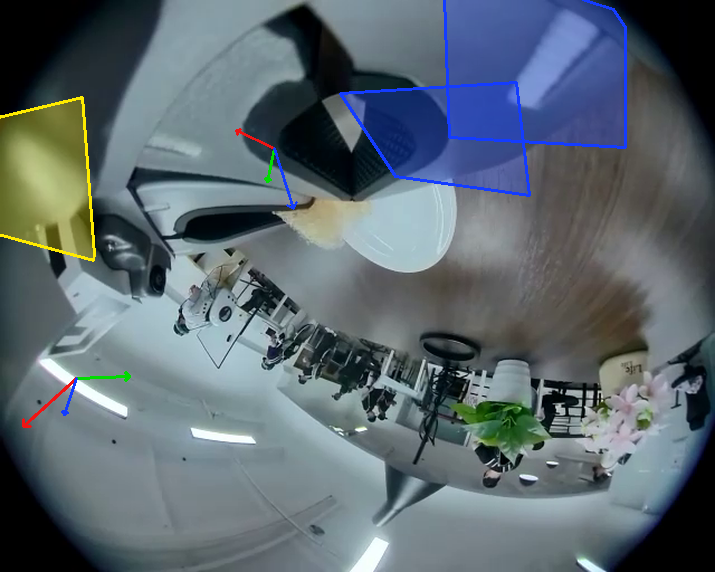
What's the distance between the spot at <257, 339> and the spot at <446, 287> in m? 4.30 m
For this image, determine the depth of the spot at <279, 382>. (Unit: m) 3.98 m
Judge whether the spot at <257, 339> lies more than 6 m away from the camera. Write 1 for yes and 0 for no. 0
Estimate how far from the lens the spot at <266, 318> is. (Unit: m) 2.99 m
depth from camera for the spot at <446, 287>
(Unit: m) 0.21 m
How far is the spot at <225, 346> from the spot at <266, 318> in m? 1.10 m
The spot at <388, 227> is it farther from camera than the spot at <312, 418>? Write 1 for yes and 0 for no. 0
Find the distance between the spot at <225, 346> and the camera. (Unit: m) 1.91 m
